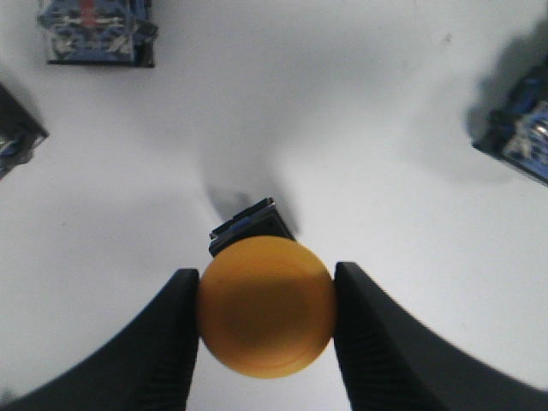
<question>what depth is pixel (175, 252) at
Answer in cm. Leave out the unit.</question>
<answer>21.1</answer>
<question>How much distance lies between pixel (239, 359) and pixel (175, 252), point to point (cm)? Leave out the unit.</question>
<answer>11.9</answer>
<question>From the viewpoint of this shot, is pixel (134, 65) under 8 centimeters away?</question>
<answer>nope</answer>
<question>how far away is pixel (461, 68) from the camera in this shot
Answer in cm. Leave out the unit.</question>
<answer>18.7</answer>
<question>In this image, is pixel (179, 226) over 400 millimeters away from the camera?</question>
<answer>nope</answer>
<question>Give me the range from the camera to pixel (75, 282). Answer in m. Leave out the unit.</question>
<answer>0.216</answer>
